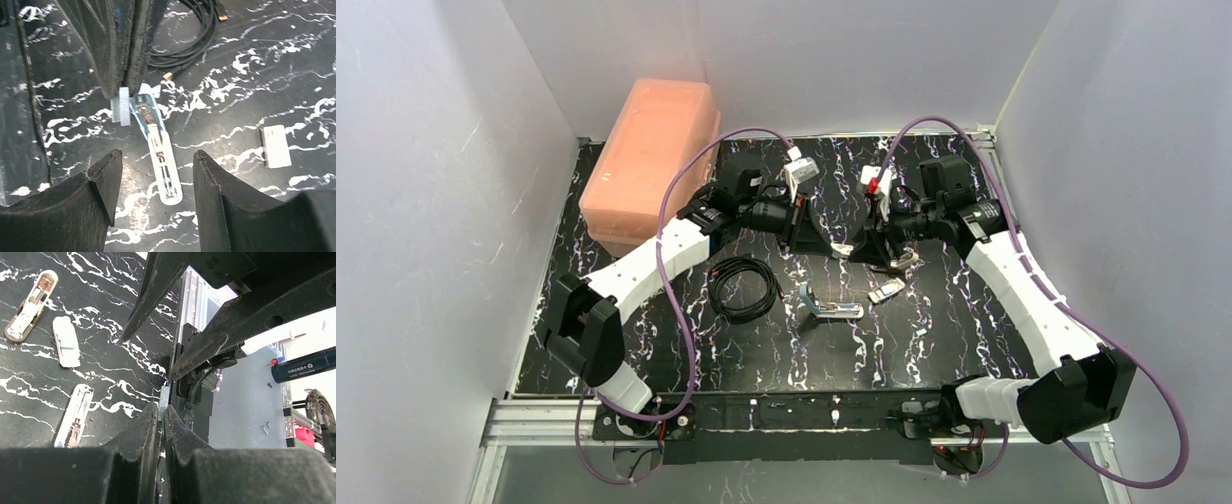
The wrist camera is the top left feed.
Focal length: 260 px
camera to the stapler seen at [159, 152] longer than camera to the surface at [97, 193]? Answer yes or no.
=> yes
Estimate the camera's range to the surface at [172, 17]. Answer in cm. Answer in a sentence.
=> The surface at [172, 17] has a depth from the camera of 41.3 cm.
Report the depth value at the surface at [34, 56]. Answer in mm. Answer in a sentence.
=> The z-distance from the camera to the surface at [34, 56] is 427 mm.
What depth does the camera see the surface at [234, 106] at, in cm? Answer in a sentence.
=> The range from the camera to the surface at [234, 106] is 38.1 cm.
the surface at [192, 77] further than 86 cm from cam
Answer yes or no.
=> no
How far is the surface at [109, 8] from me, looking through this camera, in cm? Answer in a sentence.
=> The range from the camera to the surface at [109, 8] is 10.9 cm.
